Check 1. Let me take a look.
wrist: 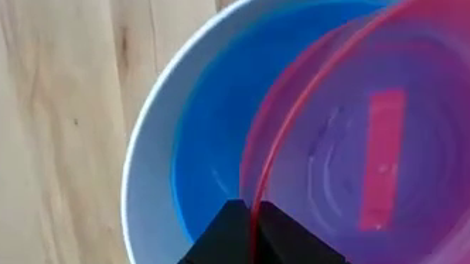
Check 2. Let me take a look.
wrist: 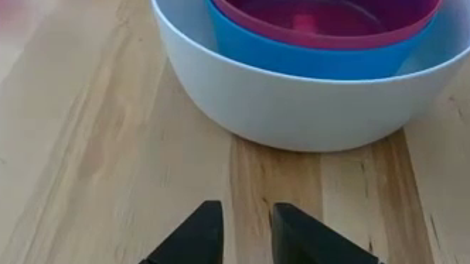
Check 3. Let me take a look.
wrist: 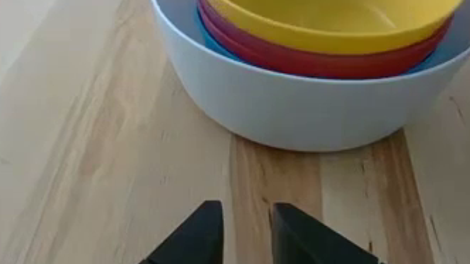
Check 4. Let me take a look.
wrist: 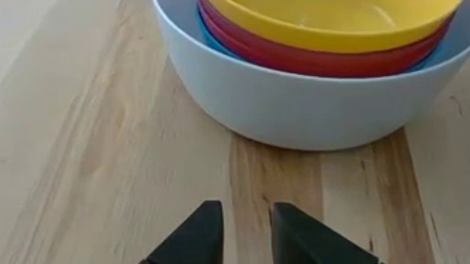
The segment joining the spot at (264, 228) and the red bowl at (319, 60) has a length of 7.4 centimetres.
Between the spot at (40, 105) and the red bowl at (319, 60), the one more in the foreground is the red bowl at (319, 60).
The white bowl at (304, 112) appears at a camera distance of 19.0 centimetres.
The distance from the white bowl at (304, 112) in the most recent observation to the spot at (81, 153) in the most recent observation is 11.0 centimetres.
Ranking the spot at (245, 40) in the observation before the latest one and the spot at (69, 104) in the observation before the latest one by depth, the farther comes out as the spot at (69, 104) in the observation before the latest one.
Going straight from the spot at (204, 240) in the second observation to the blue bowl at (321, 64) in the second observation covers 13.4 centimetres.
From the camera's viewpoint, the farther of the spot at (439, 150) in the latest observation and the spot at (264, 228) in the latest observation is the spot at (439, 150) in the latest observation.
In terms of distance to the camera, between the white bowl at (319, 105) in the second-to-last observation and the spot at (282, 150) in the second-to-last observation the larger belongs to the spot at (282, 150) in the second-to-last observation.
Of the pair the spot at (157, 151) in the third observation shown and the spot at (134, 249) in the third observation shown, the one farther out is the spot at (157, 151) in the third observation shown.
